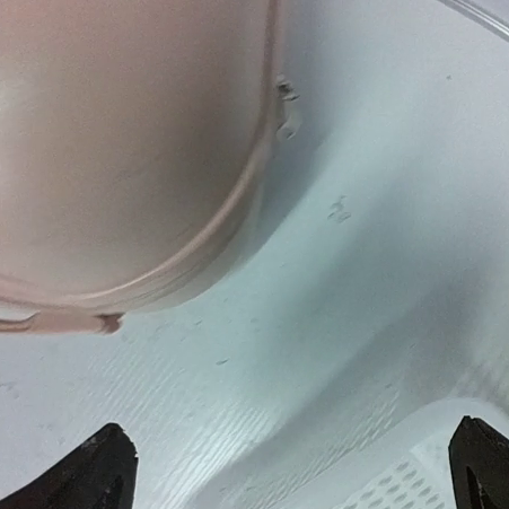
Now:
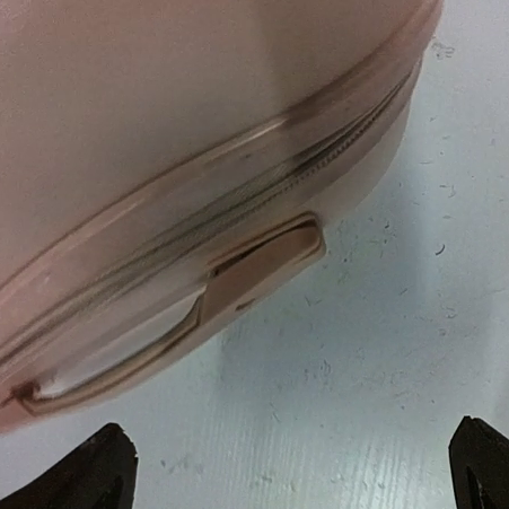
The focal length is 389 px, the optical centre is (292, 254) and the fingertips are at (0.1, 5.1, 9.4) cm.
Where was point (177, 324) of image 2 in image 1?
[17, 320]
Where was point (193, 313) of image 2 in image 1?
[28, 321]
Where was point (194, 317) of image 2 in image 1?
[28, 323]
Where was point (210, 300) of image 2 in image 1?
[39, 322]
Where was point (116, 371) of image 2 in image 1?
out of view
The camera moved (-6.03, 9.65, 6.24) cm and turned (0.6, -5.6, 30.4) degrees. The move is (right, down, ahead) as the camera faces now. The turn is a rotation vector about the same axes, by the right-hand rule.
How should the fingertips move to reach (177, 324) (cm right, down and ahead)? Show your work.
Match in image 1: (17, 320)
Lens distortion: too large to triangulate
Estimated depth ≈ 14.7 cm
Right of the camera ≈ -4.5 cm
Down from the camera ≈ 2.8 cm
From the fingertips = (right, down, depth) − fingertips = (-4.5, 2.8, 14.7) − (0.1, 5.1, 9.4) = (-4.6, -2.3, 5.3) cm
Between the fingers? no
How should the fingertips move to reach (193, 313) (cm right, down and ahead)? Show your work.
Match in image 1: (28, 321)
Lens distortion: too large to triangulate
Estimated depth ≈ 14.4 cm
Right of the camera ≈ -3.8 cm
Down from the camera ≈ 2.3 cm
From the fingertips = (right, down, depth) − fingertips = (-3.8, 2.3, 14.4) − (0.1, 5.1, 9.4) = (-3.9, -2.8, 5.0) cm
Between the fingers? no
